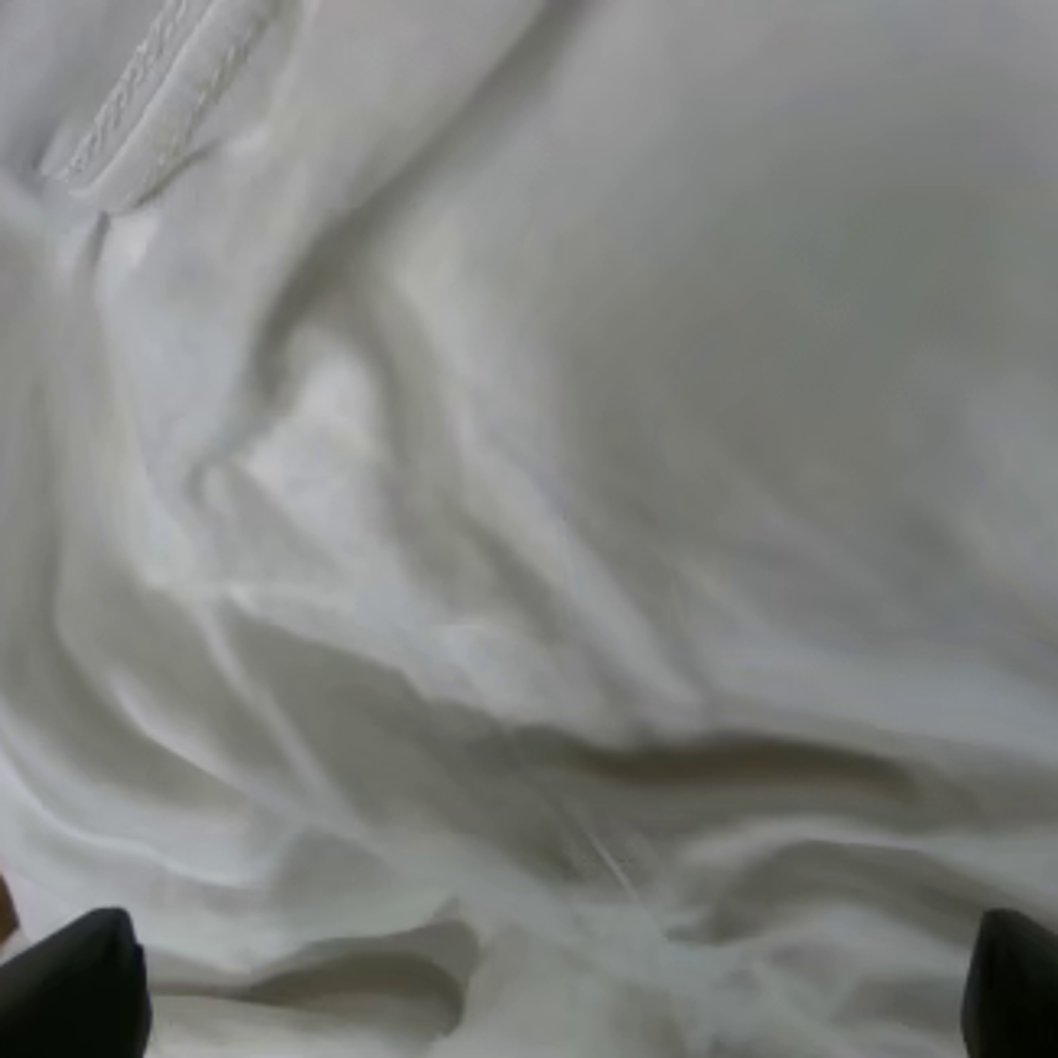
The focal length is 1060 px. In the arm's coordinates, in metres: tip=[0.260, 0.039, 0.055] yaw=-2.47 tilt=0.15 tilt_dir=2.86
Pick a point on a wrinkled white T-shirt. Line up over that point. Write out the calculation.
Wrinkled white T-shirt: pixel (747, 483)
Going straight down, the gripper lands at: (519, 555)
Gap right in the picture ~ 0.033 m
Gap up in the picture ~ 0.009 m
Picture right, in the arm's axes = (cos(yaw), sin(yaw)) = (cos(-2.47), sin(-2.47)) = (-0.783, -0.622)
Picture up, in the arm's axes = (-sin(yaw), cos(yaw)) = (0.622, -0.783)
Move = gap right * picture right + gap up * picture up = 0.033 * (-0.783, -0.622) + 0.009 * (0.622, -0.783) = (-0.020, -0.028) m
Target = tip + move = (0.260, 0.039) + (-0.020, -0.028) = (0.240, 0.011) m
Distance to move = sqrt((-0.020)**2 + (-0.028)**2) = 0.034 m
Already lined up (within 0.02 m)? 0.034 >= 0.02, so no
